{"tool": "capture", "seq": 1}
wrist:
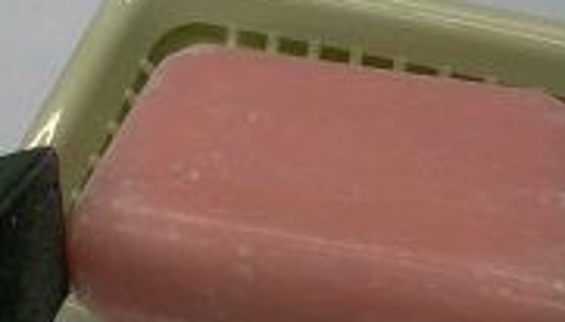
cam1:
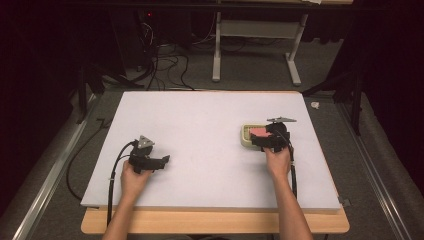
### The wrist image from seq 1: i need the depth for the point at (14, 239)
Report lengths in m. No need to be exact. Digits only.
0.08

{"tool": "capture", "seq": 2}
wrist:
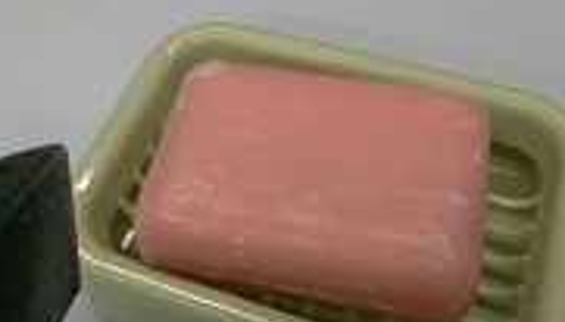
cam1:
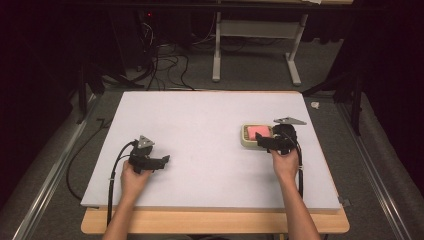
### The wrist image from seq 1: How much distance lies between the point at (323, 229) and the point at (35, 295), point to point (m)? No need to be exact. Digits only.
0.04

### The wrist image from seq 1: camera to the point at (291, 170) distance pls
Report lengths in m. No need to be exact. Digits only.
0.09

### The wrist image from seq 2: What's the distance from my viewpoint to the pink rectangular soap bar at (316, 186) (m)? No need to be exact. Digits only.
0.15

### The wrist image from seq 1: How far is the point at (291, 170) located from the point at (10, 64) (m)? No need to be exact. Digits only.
0.12

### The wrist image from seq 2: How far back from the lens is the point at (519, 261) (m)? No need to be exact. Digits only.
0.16

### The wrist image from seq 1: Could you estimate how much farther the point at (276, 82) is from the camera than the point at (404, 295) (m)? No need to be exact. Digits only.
0.03

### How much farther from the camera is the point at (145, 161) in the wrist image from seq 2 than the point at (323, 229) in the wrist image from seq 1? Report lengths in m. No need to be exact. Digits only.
0.10

